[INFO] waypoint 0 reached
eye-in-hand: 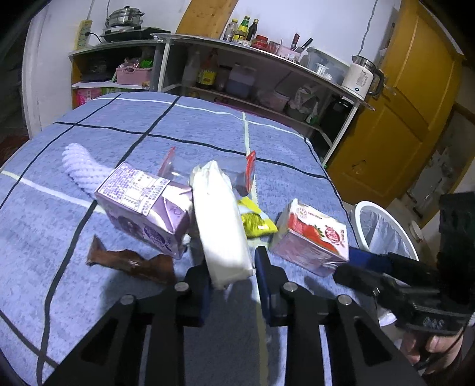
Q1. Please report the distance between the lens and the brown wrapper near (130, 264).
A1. roughly 0.112 metres

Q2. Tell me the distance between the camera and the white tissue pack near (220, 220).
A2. roughly 0.100 metres

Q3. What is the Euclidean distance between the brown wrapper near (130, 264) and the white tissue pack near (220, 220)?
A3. roughly 0.080 metres

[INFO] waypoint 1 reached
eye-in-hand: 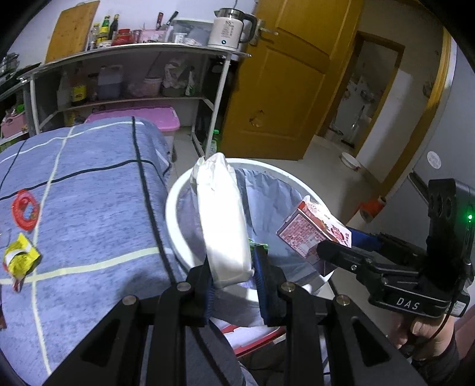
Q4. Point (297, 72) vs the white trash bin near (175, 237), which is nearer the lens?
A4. the white trash bin near (175, 237)

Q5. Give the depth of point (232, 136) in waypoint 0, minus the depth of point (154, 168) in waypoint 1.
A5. 0.052 metres

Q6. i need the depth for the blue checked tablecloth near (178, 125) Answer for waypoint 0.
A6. roughly 0.296 metres

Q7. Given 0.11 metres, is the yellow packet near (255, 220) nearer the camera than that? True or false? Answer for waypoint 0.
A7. false

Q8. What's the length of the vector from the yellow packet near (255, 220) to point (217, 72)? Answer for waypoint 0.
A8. roughly 1.147 metres

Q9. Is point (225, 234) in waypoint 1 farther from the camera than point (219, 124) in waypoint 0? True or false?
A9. false

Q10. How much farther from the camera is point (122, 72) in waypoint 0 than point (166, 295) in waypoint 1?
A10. 0.607 metres

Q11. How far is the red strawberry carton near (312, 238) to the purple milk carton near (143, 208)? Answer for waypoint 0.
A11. roughly 0.133 metres

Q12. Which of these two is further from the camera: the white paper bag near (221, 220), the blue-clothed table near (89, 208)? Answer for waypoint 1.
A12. the blue-clothed table

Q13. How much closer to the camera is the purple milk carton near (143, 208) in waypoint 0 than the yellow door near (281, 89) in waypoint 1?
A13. 0.940 metres

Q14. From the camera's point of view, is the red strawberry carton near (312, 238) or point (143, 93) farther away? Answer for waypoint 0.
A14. point (143, 93)

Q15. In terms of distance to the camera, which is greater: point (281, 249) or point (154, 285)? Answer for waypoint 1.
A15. point (281, 249)

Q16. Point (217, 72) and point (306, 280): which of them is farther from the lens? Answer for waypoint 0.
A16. point (217, 72)

